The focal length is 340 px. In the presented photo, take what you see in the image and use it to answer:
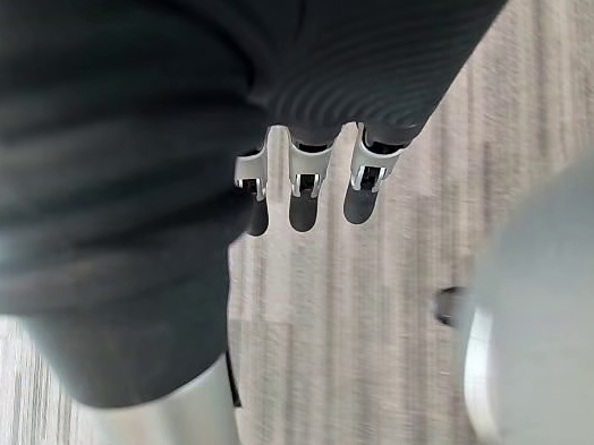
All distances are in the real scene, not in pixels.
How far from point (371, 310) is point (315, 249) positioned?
148 mm

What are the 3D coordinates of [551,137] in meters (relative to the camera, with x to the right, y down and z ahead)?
(0.388, -0.128, 0.558)

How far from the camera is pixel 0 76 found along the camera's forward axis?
0.125 feet

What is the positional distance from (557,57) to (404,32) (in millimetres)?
675

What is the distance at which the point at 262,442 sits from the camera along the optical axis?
61.4 centimetres

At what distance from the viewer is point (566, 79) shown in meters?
0.566

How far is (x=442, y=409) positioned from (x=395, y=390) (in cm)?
7.4

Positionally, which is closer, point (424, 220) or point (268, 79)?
point (268, 79)

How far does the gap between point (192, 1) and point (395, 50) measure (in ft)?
0.135

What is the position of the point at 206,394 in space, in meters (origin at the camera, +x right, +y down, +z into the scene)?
(-0.017, 0.033, 0.061)

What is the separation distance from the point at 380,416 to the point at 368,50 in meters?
0.621

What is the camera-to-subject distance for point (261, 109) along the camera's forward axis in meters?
0.063

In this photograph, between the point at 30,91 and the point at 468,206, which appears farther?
the point at 468,206

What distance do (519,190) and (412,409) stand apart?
1.268 ft

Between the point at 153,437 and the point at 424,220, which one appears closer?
the point at 153,437

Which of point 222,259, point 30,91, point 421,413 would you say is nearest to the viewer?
point 30,91

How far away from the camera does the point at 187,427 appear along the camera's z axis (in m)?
0.058

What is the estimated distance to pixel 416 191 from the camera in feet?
1.977

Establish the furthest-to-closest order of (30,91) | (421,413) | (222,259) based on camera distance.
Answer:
(421,413) > (222,259) > (30,91)

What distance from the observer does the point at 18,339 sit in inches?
34.64

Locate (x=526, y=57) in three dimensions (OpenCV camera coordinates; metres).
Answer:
(0.364, -0.262, 0.589)

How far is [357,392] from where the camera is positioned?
1.893 ft

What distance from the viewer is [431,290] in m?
0.568
